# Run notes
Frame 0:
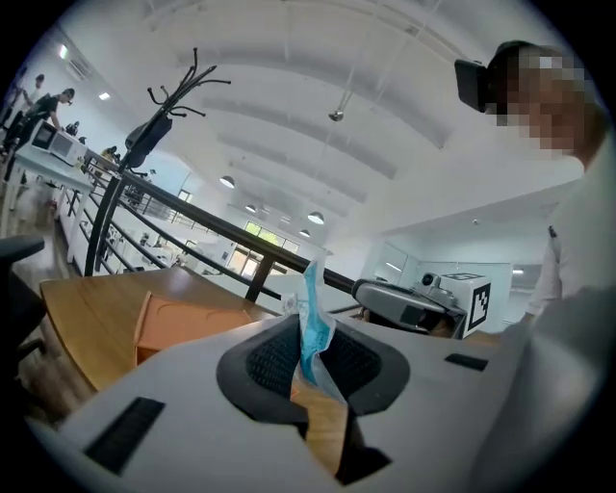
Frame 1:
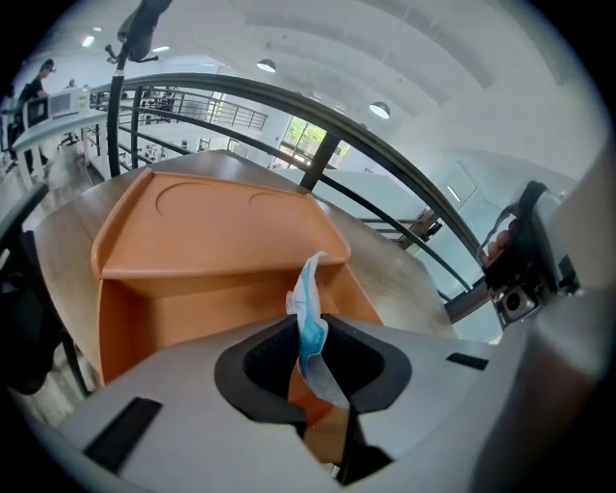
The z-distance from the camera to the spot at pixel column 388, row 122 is fifteen feet.
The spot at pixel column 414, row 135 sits eleven feet from the camera.
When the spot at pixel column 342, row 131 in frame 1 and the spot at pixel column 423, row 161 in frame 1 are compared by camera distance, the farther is the spot at pixel column 423, row 161 in frame 1.
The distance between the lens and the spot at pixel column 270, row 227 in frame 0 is twenty-seven feet.
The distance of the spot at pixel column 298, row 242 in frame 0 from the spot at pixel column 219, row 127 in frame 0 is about twenty-two feet.
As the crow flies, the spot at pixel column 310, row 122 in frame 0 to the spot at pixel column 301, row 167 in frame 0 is seven feet.
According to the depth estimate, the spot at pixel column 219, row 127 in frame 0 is thirteen feet from the camera.
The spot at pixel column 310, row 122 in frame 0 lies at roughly ten feet from the camera.
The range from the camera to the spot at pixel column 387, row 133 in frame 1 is sixteen feet.
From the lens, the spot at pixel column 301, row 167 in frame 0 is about sixteen feet away.
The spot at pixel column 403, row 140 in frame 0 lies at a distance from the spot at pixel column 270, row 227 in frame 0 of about twenty-four feet.
